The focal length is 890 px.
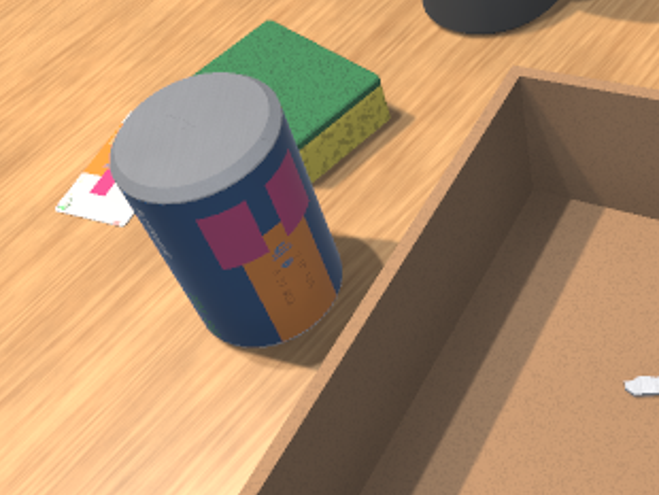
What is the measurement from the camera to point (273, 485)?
295 mm

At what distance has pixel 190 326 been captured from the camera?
438 millimetres

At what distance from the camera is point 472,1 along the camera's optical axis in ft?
1.649

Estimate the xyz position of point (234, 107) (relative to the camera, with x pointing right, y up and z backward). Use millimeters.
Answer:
(-38, 56, -360)

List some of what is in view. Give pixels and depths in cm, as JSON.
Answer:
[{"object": "can", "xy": [230, 207], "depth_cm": 34.5}, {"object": "sponge", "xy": [311, 92], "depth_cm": 47.9}]

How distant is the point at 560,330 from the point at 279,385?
0.413ft

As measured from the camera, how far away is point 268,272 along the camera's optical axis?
37.7 cm

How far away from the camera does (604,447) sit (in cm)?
34.3

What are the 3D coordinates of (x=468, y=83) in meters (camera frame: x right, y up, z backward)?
(0.078, 0.091, -0.500)

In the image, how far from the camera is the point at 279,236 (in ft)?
1.210

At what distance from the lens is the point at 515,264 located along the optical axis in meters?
0.409

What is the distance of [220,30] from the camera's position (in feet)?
1.952
